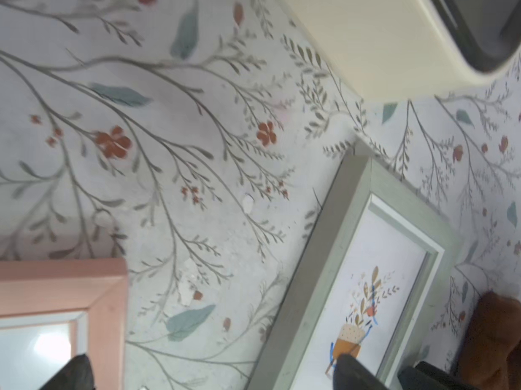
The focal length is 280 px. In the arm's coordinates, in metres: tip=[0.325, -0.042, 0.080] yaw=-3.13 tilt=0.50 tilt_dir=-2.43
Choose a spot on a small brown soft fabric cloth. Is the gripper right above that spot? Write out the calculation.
Small brown soft fabric cloth: pixel (508, 328)
Where the gripper would land: (173, 287)
Offset right in the picture ≈ 0.333 m
Offset up in the picture ≈ -0.091 m
Picture right, in the arm's axes = (cos(yaw), sin(yaw)) = (cos(-3.13), sin(-3.13)) = (-1.000, -0.012)
Picture up, in the arm's axes = (-sin(yaw), cos(yaw)) = (0.012, -1.000)
Move = offset right × picture right + offset up × picture up = 0.333 × (-1.000, -0.012) + (-0.091) × (0.012, -1.000) = (-0.334, 0.087) m
Target = tip + move = (0.325, -0.042) + (-0.334, 0.087) = (-0.009, 0.045) m
Length of the move = √((-0.334)² + 0.087²) = 0.345 m
Lined up (within 0.02 m)? 0.345 ≥ 0.02, so no
